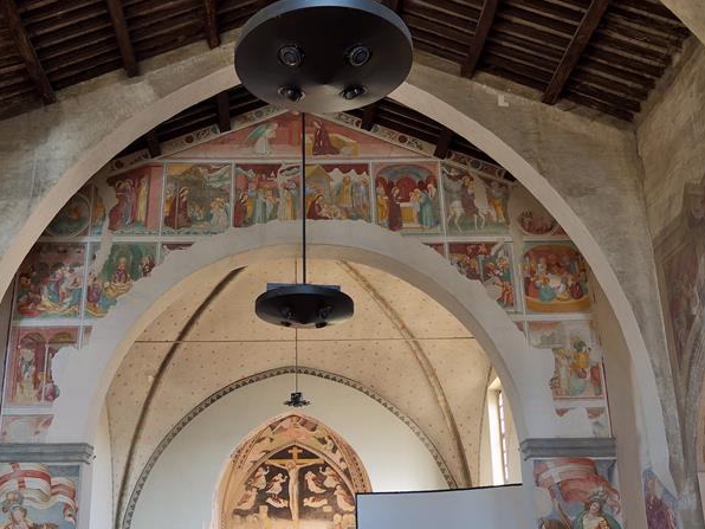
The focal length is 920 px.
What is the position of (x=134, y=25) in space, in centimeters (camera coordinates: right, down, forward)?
(-263, -288, 1106)

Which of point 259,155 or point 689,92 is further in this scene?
point 259,155

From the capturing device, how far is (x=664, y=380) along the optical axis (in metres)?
10.6

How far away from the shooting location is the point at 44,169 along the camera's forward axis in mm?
11363

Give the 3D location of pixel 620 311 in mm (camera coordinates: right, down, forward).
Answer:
(3208, 573, 11156)

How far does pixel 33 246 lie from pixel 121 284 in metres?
1.39

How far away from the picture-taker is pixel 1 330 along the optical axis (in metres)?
12.4

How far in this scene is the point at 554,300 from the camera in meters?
13.0

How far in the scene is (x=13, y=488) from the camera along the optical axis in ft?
38.5

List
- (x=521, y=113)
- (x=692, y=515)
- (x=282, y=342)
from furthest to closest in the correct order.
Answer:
(x=282, y=342)
(x=521, y=113)
(x=692, y=515)

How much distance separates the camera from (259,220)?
13.1 meters

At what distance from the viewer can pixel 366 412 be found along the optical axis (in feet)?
65.3

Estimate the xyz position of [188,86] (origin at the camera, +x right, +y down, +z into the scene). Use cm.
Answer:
(-210, -227, 1177)

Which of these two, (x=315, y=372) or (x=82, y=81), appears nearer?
(x=82, y=81)

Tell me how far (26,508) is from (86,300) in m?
2.91

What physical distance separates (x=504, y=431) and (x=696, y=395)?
8296 mm

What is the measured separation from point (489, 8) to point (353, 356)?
1019 centimetres

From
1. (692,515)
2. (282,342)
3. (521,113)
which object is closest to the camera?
(692,515)

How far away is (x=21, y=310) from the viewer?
1261 centimetres

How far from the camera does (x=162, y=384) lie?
18.7 meters

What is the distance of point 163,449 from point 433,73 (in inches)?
424

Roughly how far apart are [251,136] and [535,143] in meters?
4.23
